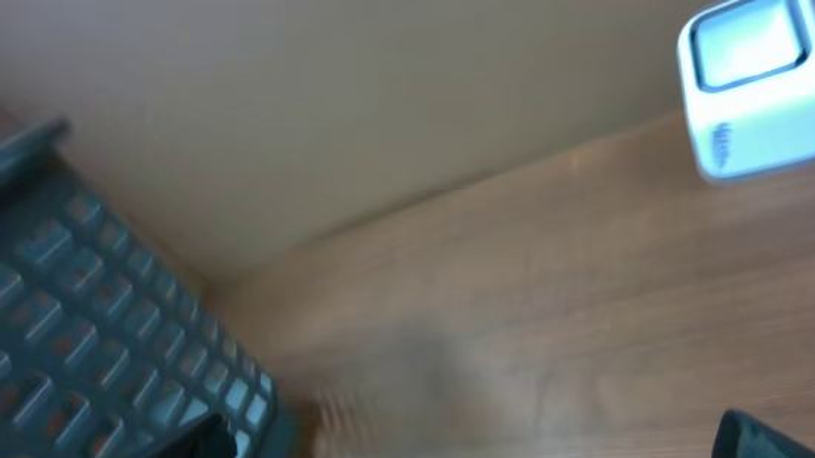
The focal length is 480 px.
Distance from the claw tips to the white scanner near column 756, row 52 is estimated at 383 millimeters.
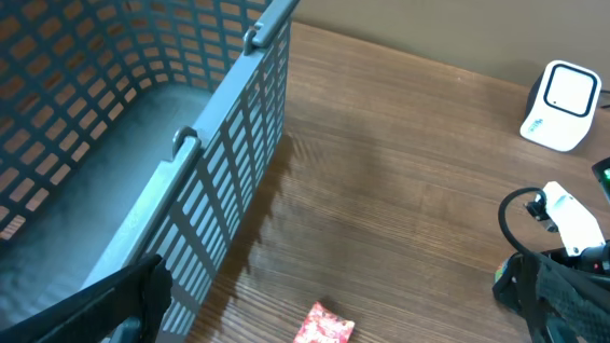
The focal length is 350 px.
Distance from the claw tips to the small red packet near column 319, row 326 is estimated at 320 millimeters.
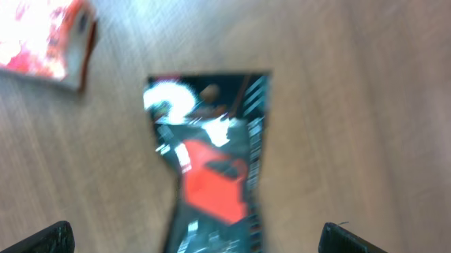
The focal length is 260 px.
Distance from the claw tips to the glossy black pouch near column 207, row 109 is estimated at 93 millimeters.
